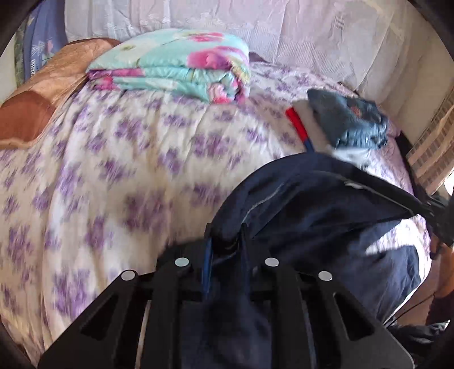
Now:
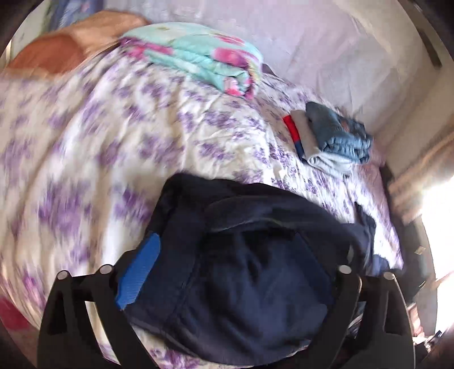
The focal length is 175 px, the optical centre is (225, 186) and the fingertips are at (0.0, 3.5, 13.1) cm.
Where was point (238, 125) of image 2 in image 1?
[233, 146]
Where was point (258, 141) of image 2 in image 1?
[260, 159]
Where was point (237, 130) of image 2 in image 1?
[233, 154]
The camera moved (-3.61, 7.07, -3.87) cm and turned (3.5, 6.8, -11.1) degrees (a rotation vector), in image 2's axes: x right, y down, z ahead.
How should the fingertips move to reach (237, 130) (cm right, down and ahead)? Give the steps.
Match in image 1: (233, 154)
Lens distortion: small
Corrected for the turn = (233, 154) rotated by (-3.5, -6.8, 11.1) degrees = (217, 165)
Disparity in y = 165 - 130 = 35 px
Pixels from centre = 165 - 186 = -21 px
Depth = (focal length × move down - pixels from centre × move ahead) / disparity = (175 × 7.07 - (-21) × (-3.87)) / 35 = (1237.25 - 81.27) / 35 = 1155.98 / 35 = 33.0 cm
Right of the camera ≈ 2.5 cm
Down from the camera ≈ -11.0 cm
From the fingertips = (right, down, depth) - fingertips = (2.5, -11.0, 33.0) - (0.0, 3.5, 13.1) = (2.5, -14.5, 19.9) cm
Is that point where the fingertips would close? no
